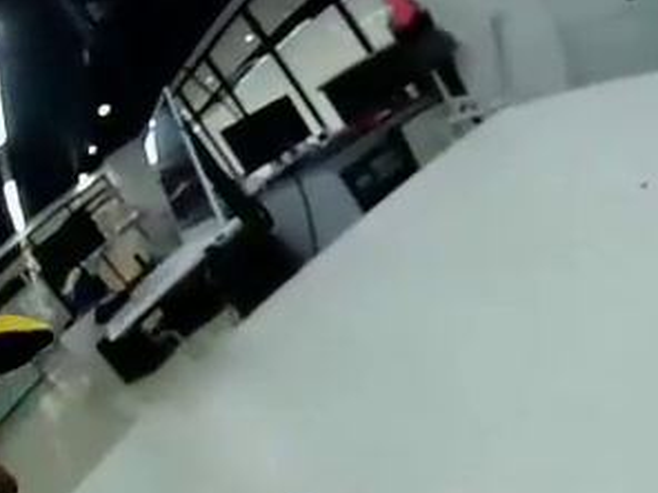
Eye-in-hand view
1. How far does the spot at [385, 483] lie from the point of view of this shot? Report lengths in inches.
Somewhere near 9.4 inches.
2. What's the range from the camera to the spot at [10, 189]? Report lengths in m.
It's 4.090 metres away.
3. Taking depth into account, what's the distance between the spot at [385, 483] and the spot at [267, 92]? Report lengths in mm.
It comes to 4450 millimetres.
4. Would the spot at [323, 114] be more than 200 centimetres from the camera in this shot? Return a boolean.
True
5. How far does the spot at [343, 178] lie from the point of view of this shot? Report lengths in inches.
Estimated at 86.7 inches.
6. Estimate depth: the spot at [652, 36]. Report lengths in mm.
That's 816 millimetres.
